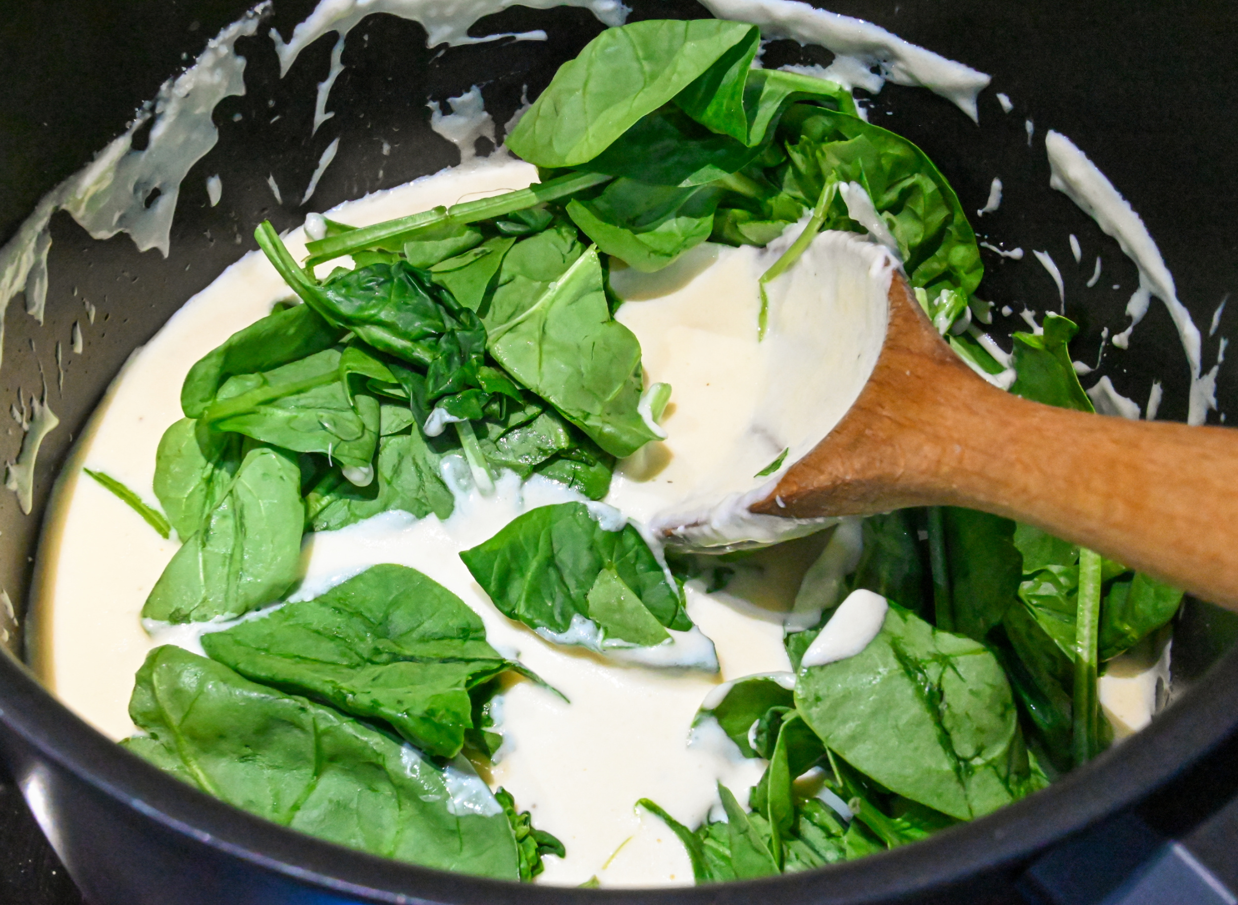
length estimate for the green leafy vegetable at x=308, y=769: 7.2 cm.
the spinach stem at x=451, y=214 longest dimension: 6.6 cm.
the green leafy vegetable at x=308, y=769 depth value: 23.9 cm.
